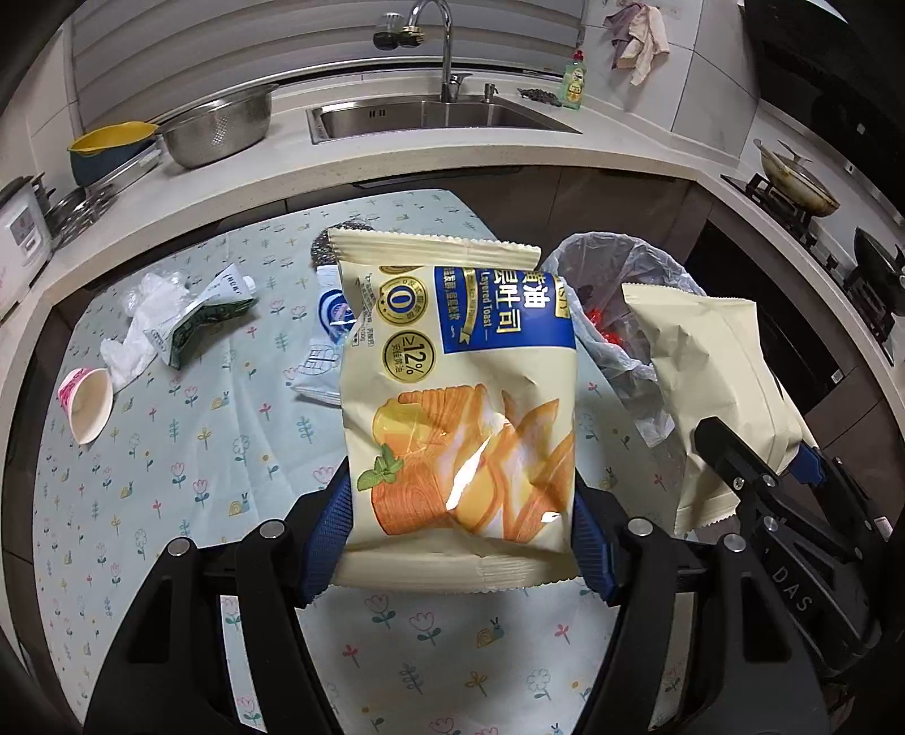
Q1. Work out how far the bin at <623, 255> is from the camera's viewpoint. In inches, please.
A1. Around 17.9 inches.

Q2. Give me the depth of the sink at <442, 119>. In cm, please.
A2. I'd say 80.4 centimetres.

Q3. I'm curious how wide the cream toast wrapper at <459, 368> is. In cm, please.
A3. I'd put it at 6.7 centimetres.

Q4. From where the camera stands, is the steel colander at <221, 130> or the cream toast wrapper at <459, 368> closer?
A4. Going with the cream toast wrapper.

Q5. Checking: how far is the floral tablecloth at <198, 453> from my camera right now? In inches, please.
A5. Estimated at 8.8 inches.

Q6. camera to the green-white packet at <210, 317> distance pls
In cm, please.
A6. Estimated at 29.1 centimetres.

